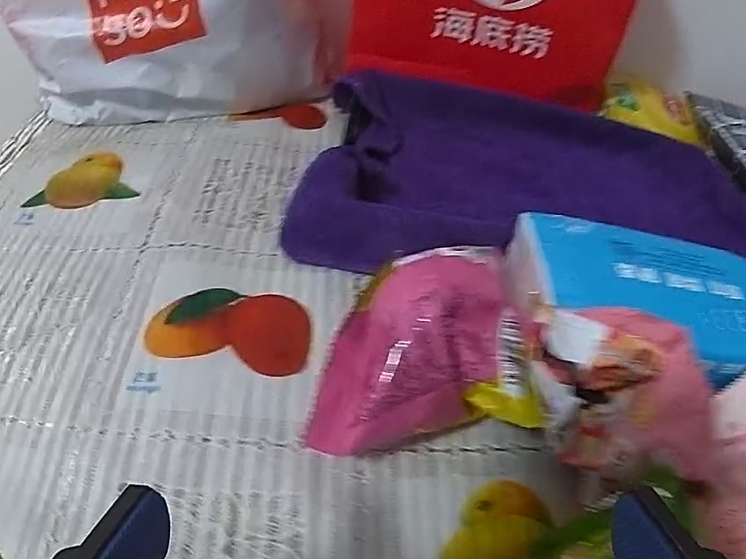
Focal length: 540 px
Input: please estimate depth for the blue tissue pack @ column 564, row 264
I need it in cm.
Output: approximately 23.1 centimeters
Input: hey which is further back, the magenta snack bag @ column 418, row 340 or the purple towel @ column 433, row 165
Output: the purple towel
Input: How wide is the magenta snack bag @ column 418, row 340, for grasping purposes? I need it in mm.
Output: approximately 64 millimeters
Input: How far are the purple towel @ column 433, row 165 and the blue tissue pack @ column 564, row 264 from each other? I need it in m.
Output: approximately 0.183 meters
